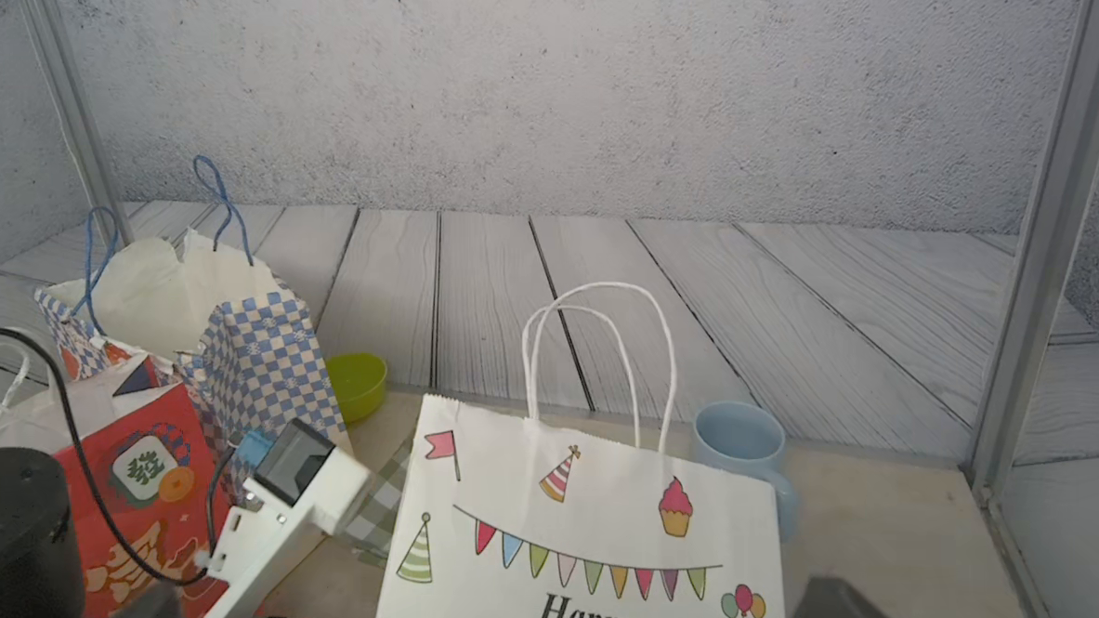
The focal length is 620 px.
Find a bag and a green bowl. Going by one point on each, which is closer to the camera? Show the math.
Bag: at (581, 593), depth ≈ 27.4 cm
Green bowl: at (358, 373), depth ≈ 84.9 cm
Comparison: 27.4 < 84.9
Closer: bag
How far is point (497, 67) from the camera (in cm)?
71.2
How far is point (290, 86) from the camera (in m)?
0.801
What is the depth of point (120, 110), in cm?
89.1
